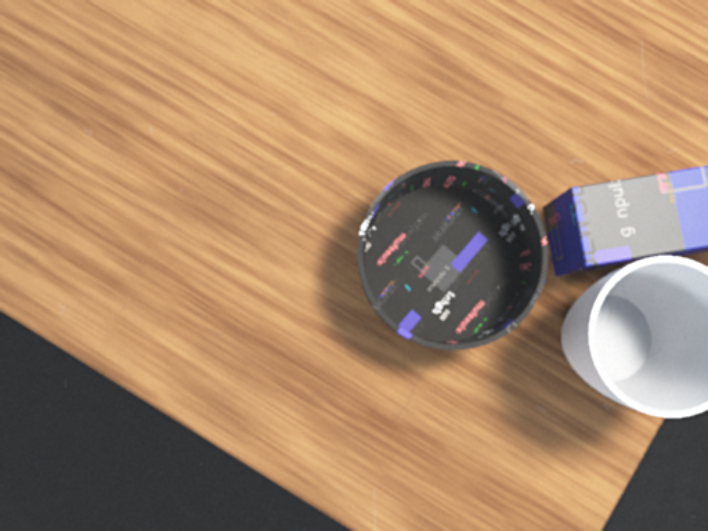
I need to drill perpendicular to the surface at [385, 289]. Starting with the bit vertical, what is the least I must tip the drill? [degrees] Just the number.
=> 0
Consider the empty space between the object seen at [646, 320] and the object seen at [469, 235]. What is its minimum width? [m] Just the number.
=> 0.019
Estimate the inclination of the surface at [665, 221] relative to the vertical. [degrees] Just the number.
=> 90
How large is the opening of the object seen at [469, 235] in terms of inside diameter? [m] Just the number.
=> 0.093
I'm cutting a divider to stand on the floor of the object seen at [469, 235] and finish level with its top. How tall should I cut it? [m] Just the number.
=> 0.043
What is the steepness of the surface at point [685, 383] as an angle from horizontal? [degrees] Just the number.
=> 84
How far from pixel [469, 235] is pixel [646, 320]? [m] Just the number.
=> 0.111
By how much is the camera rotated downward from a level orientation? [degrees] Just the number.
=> 84
